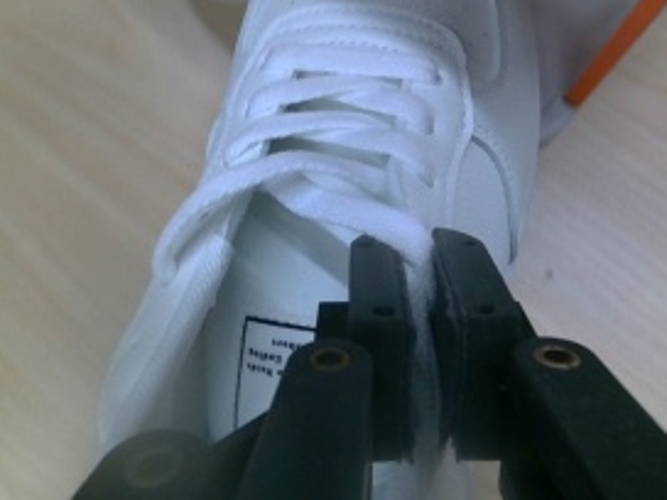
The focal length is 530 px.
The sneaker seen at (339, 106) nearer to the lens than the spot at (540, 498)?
no
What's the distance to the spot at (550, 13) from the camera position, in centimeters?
Around 20.3 centimeters.
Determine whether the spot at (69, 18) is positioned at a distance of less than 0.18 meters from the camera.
no
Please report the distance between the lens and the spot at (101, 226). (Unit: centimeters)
Its depth is about 24.6 centimeters.
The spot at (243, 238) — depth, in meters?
That's 0.136 meters.
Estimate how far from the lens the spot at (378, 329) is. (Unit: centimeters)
It's roughly 8.1 centimeters from the lens.
